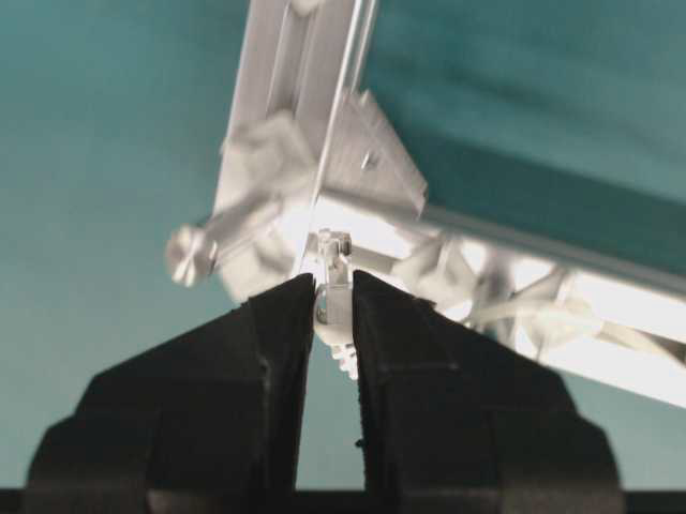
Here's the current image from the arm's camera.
Prompt: I want to know how far the surface at (234, 453) is from the camera. Give it in millimeters. Tell me briefly.
Response: Close to 73 millimetres.

Prompt: From where this photo was taken, how far away is the surface at (89, 373)? Give it in millimeters. Tell me briefly.
Response: About 266 millimetres from the camera.

Prompt: Which is more close to camera, the surface at (590, 323) or the surface at (408, 439)? Tell me briefly.
Response: That's the surface at (408, 439).

Prompt: Find the depth of the surface at (427, 482). Give it in millimeters. Tell me briefly.
Response: 70 millimetres from the camera.

Prompt: the camera and the surface at (124, 92) less than 600 millimetres apart?
Response: yep

Prompt: the depth at the surface at (122, 285)? Give it in millimeters. Tell me briefly.
Response: The surface at (122, 285) sits about 253 millimetres away.

